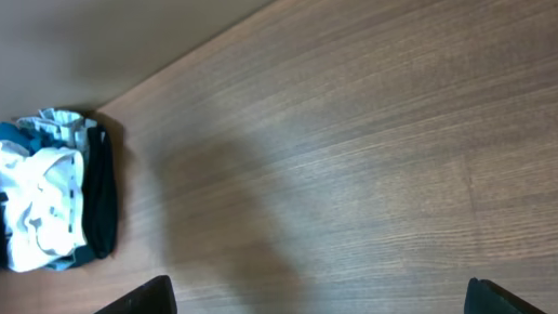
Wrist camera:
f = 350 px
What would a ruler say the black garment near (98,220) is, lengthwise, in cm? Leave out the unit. 24
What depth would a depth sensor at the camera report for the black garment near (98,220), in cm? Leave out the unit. 58
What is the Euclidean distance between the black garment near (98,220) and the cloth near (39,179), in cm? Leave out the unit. 10
